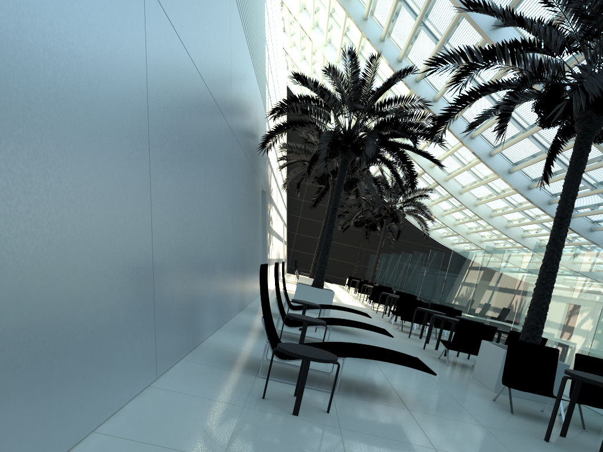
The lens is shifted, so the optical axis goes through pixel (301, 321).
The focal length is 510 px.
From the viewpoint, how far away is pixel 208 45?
268 inches

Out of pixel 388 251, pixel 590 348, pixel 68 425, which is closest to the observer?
pixel 68 425

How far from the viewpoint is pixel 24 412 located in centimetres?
235

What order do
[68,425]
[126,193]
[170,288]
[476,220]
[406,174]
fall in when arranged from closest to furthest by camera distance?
1. [68,425]
2. [126,193]
3. [170,288]
4. [406,174]
5. [476,220]

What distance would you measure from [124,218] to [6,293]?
1.57 meters

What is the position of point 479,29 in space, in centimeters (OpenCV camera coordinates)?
(444, -731, 1285)

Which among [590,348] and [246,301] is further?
[246,301]

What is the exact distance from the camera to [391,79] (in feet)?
39.0

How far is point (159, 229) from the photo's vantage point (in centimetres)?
455

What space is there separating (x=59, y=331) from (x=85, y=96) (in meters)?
1.41

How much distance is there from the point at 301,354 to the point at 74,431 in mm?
1999

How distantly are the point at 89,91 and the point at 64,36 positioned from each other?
0.36 metres

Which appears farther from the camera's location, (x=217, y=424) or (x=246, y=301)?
(x=246, y=301)

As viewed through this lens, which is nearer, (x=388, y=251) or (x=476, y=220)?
(x=476, y=220)

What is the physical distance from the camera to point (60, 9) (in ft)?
8.84

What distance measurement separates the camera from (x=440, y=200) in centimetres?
2858

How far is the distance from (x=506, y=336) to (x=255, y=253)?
21.4 ft

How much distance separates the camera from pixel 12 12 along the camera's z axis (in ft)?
7.38

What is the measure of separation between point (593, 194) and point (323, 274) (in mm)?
9509

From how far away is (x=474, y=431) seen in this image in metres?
5.14

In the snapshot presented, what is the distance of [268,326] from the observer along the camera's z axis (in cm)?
549

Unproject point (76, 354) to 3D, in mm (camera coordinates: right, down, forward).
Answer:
(-1267, 184, 2896)

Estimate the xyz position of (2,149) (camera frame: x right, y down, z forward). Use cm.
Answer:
(-127, -73, 218)
